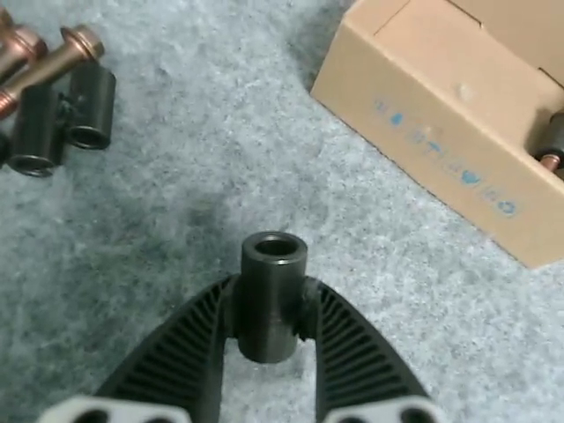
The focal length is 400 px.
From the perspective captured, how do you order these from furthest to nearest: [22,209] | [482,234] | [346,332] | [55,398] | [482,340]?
[482,234], [482,340], [22,209], [55,398], [346,332]

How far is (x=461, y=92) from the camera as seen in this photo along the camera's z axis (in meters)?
0.252

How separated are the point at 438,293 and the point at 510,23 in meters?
0.205

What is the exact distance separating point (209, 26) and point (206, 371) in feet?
0.632

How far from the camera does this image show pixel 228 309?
113 mm

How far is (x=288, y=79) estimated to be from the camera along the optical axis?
22.0cm

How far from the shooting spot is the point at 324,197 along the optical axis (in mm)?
193

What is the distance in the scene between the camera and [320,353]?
9.4cm

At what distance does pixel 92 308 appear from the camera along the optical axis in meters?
0.146

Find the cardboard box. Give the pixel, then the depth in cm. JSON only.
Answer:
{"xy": [423, 123], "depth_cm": 18.5}

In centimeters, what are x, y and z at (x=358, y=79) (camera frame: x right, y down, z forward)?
(3.1, -6.3, 19.1)

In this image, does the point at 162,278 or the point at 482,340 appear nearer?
the point at 162,278

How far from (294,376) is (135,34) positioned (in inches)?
7.17

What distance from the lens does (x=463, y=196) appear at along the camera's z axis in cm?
20.1

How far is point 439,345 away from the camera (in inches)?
6.99

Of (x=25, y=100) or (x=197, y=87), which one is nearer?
(x=25, y=100)

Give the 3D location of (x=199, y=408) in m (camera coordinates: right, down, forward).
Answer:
(-0.018, 0.039, 0.079)

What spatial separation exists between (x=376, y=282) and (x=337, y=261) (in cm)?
2.0
